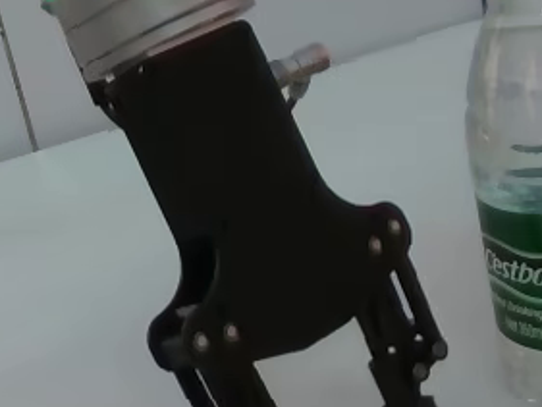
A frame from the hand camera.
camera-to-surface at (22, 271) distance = 0.67 metres
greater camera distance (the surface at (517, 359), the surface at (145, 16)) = The surface at (517, 359)
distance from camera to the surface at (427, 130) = 0.77 metres
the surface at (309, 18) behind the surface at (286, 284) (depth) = 0.63 metres
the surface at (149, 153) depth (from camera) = 0.33 metres
